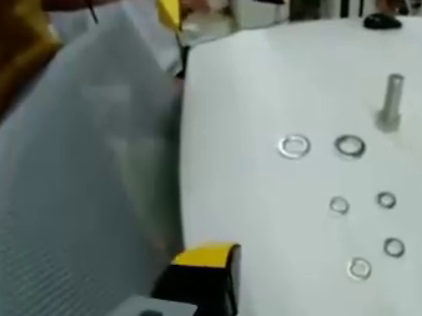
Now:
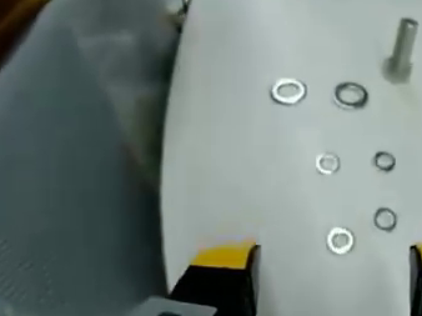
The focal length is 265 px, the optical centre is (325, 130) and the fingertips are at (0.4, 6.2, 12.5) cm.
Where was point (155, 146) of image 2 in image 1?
[160, 201]
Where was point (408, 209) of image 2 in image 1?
[413, 237]
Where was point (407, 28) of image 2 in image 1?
[394, 82]
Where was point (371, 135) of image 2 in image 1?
[372, 179]
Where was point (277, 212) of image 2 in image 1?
[298, 251]
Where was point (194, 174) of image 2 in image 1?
[214, 223]
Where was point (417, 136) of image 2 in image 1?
[412, 176]
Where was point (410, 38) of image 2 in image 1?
[397, 91]
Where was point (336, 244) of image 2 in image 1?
[354, 273]
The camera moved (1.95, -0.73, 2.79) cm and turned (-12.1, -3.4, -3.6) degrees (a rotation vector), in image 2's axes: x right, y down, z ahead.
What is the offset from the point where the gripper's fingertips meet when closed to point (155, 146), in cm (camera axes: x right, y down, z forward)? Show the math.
In image 1: (160, 201)
Lens distortion: too large to triangulate
Depth by eye ≈ 22.3 cm
Right of the camera ≈ -16.8 cm
Down from the camera ≈ 1.7 cm
Offset = (right, down, depth) - fingertips = (-16.8, 1.7, 22.3) - (0.4, 6.2, 12.5) = (-17.2, -4.5, 9.8) cm
Would closing now pinch that exact spot? no
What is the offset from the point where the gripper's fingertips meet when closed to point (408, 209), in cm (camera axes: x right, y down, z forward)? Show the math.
In image 1: (413, 237)
Lens distortion: too large to triangulate
Depth by eye ≈ 18.3 cm
Right of the camera ≈ 6.1 cm
Down from the camera ≈ 5.8 cm
Offset = (right, down, depth) - fingertips = (6.1, 5.8, 18.3) - (0.4, 6.2, 12.5) = (5.7, -0.4, 5.8) cm
Would closing now pinch that exact spot? no
